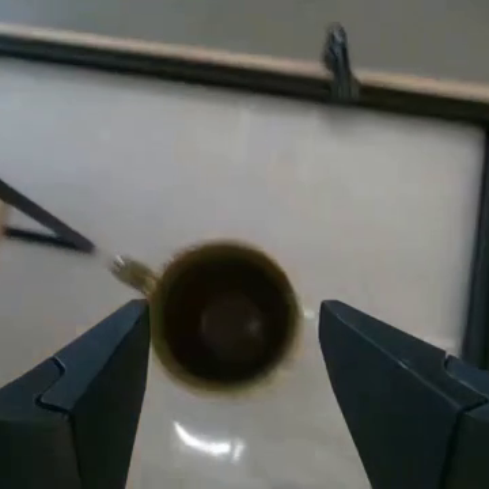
Only counting the approach direction, the mug is forward of the fingertip plane by 23.0 centimetres.
